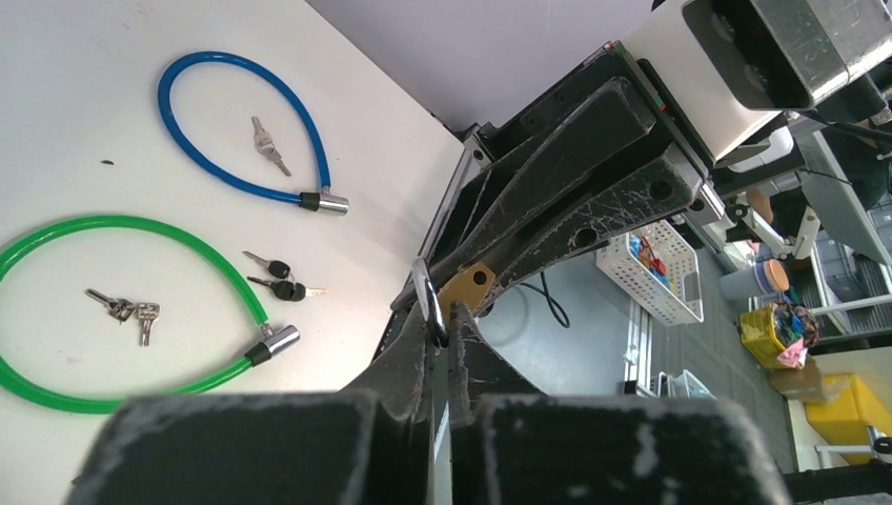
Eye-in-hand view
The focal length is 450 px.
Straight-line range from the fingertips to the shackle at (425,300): 1.5 centimetres.
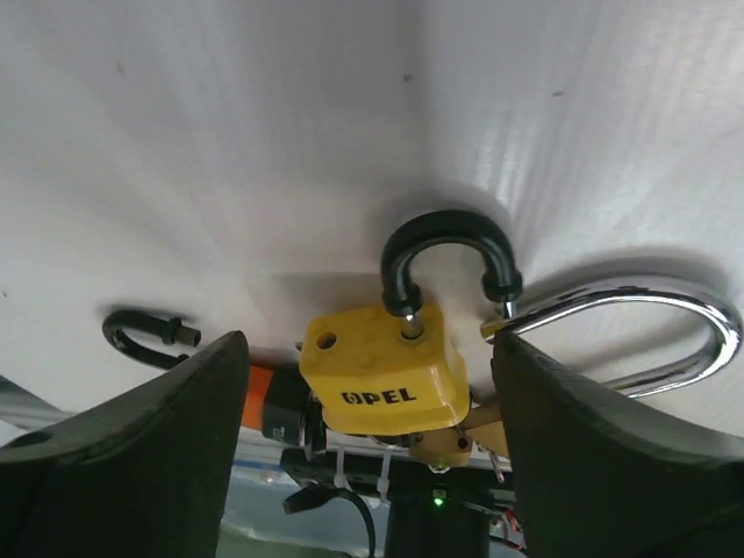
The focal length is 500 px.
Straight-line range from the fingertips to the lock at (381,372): 1.1 centimetres.
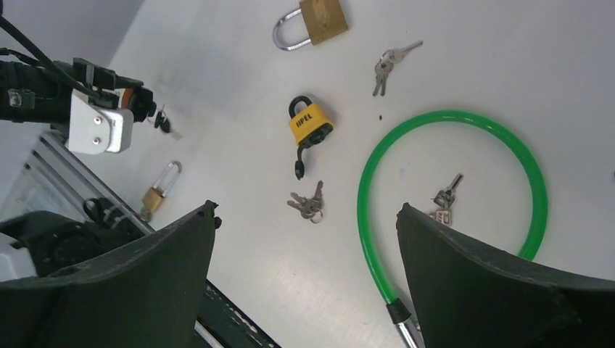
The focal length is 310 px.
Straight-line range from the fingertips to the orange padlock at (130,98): 37.7 centimetres.
